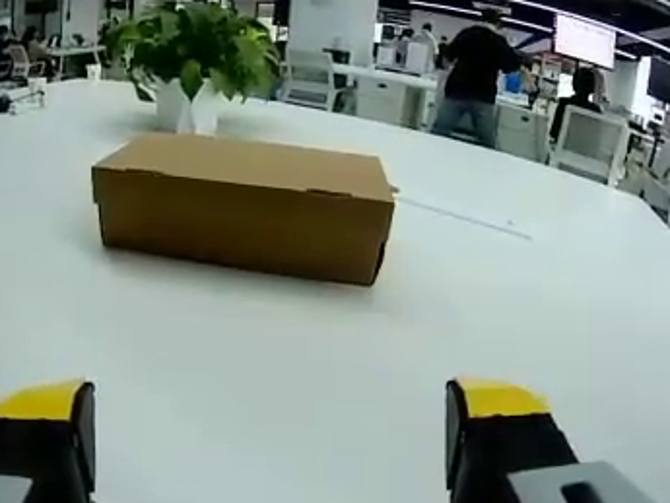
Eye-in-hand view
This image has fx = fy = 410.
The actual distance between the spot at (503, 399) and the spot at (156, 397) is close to 0.23 meters.
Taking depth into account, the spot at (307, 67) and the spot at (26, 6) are 5.02 meters apart.
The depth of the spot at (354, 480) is 0.22 meters.
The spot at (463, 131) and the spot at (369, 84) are 0.89 meters apart.
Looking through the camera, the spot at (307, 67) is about 3.40 meters away.
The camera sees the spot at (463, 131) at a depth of 2.89 meters.
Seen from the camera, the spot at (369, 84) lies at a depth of 3.21 meters.
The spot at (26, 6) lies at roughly 4.14 meters from the camera.
